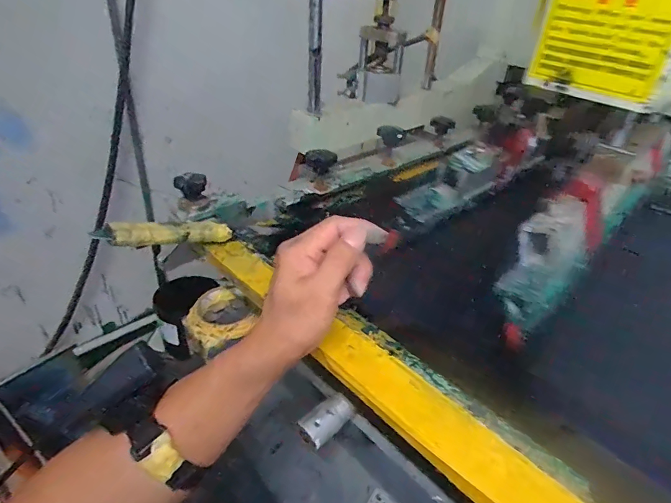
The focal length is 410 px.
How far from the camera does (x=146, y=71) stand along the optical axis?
42.99 inches

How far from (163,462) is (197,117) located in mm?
1322

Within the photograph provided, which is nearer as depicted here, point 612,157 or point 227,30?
point 612,157

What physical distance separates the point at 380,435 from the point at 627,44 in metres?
0.459

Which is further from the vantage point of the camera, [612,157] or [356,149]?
[356,149]

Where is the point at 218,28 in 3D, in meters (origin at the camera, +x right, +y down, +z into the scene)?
(-0.365, -0.699, 1.313)

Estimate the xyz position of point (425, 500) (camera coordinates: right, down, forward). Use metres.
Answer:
(0.093, 0.254, 0.417)

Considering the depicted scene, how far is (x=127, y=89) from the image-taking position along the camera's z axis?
3.453 ft

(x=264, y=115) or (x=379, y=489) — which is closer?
(x=379, y=489)

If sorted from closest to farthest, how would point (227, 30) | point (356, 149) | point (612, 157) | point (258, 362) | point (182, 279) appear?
point (258, 362) < point (612, 157) < point (356, 149) < point (182, 279) < point (227, 30)

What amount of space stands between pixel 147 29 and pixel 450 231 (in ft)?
3.020

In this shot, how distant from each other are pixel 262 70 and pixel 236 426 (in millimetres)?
1504

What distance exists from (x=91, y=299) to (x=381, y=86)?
1.154 m

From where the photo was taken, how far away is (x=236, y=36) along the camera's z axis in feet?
4.592

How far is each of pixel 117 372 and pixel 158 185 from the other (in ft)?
2.181

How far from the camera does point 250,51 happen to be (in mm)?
1499

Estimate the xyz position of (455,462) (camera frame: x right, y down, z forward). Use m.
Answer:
(0.083, 0.147, 0.283)

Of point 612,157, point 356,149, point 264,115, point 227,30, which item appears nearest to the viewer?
point 612,157

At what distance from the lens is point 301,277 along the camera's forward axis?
1.013ft

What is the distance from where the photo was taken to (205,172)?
1.575m

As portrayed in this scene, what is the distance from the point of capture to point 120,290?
1.437 meters

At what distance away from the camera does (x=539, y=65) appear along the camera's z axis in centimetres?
43.4

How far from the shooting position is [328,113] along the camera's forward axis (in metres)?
0.660
